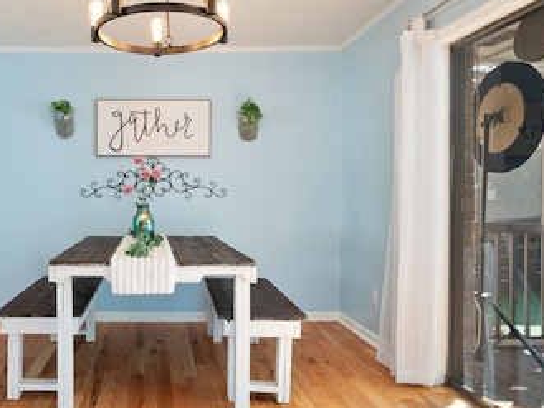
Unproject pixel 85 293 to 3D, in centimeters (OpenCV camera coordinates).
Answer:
(-117, 56, 312)

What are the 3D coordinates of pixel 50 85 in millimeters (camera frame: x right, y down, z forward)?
(-1846, -996, 4095)

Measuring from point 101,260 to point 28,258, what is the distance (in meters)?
2.01

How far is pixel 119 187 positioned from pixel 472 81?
8.62 ft

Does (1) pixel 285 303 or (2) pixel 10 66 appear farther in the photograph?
(2) pixel 10 66

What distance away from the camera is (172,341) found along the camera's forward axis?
379cm

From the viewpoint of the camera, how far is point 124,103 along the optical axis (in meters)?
4.18

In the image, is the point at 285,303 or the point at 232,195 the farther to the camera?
the point at 232,195

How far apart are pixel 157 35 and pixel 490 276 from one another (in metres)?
2.06

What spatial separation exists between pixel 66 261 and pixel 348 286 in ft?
8.61

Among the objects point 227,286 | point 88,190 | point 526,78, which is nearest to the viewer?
point 526,78

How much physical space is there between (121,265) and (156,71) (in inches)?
93.2

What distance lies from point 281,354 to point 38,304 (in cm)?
132

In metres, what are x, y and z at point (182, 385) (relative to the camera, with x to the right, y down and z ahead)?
(-0.51, 1.02, 2.93)

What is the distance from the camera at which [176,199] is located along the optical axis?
4315 mm

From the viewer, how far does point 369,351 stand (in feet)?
12.5

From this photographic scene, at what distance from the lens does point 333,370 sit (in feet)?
11.0

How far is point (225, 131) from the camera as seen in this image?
4.38 m

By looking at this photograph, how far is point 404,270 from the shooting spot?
124 inches

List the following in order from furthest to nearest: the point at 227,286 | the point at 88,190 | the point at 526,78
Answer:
the point at 88,190 > the point at 227,286 > the point at 526,78

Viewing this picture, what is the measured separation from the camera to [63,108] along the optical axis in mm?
3948

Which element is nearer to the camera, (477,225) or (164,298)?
(477,225)

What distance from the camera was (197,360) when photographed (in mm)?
3378
